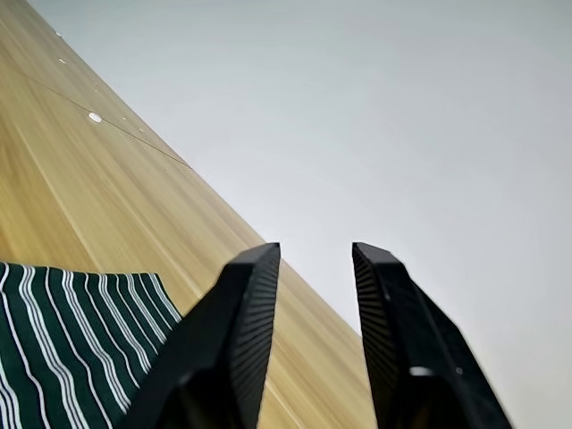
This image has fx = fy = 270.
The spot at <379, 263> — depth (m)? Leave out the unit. 0.072
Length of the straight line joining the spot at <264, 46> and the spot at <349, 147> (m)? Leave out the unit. 0.352
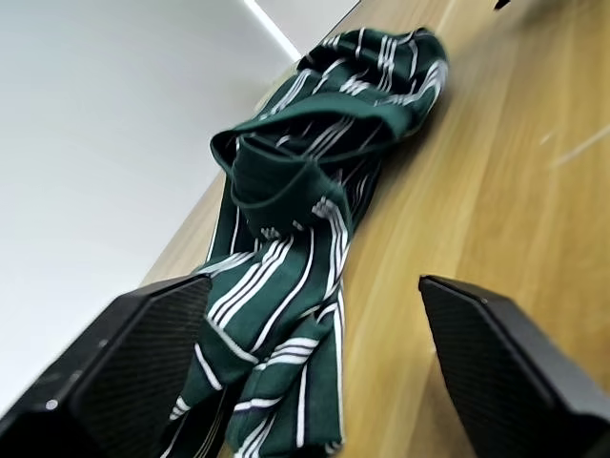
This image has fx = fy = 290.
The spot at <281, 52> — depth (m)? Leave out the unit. 0.860
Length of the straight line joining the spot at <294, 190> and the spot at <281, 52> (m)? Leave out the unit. 0.893
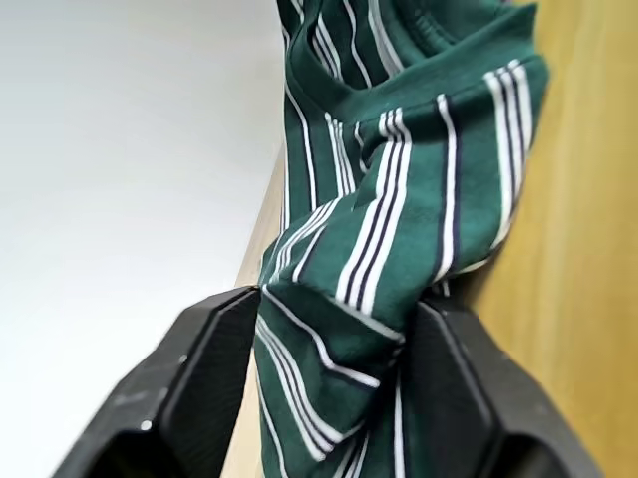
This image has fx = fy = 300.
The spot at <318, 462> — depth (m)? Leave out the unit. 0.107
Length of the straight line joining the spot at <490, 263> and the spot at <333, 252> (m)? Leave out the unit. 0.047
